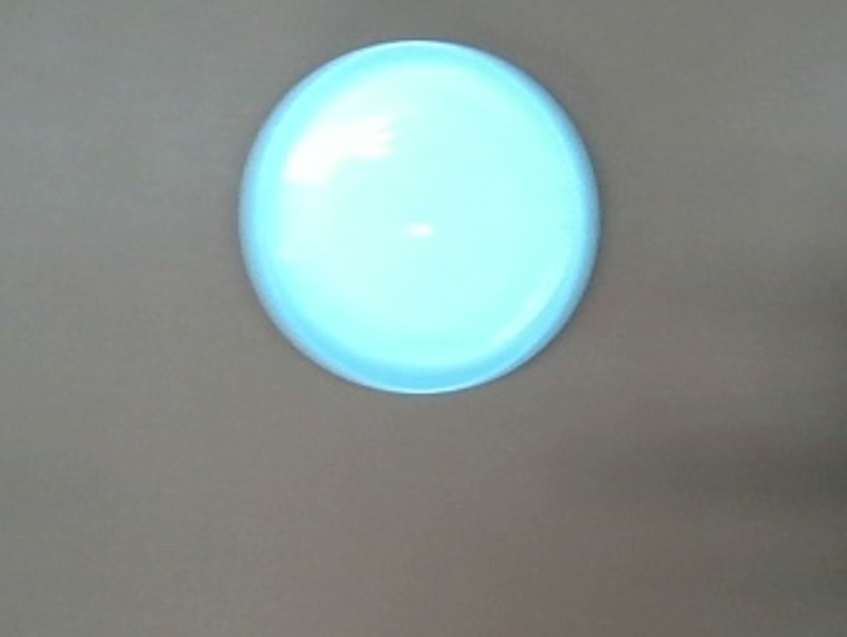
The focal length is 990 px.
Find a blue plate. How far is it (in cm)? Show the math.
Location: (419, 189)
Opposite edges: (242, 216), (597, 216)
Size in pixels = 597 - 242 = 355 px
Real size ≈ 19.3 cm
Distance from the camera = focal length · real size / size in pixels = 990 · 19.3 / 355 = 53.8 cm
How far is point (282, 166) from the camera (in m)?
0.528
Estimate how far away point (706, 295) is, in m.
0.552
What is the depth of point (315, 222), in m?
0.538
